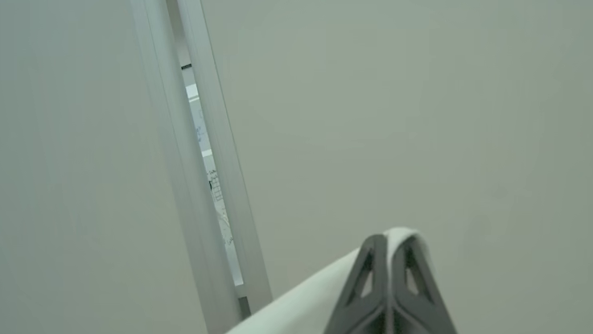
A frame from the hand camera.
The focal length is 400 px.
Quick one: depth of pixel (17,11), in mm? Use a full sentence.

Relative to the camera, pixel (17,11) sits at a depth of 625mm.

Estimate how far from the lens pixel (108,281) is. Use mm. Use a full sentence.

Along the camera's viewing axis, pixel (108,281) is 524mm out.

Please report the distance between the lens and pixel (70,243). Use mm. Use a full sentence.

Relative to the camera, pixel (70,243) sits at a depth of 549mm.

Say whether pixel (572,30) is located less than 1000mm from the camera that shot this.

Yes.

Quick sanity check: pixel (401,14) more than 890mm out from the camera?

No.

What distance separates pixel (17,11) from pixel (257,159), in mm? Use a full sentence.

The 3D distance between pixel (17,11) and pixel (257,159) comes to 400mm.

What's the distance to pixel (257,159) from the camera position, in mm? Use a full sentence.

The depth of pixel (257,159) is 499mm.

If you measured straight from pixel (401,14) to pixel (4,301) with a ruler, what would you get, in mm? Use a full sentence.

As the crow flies, pixel (401,14) to pixel (4,301) is 613mm.

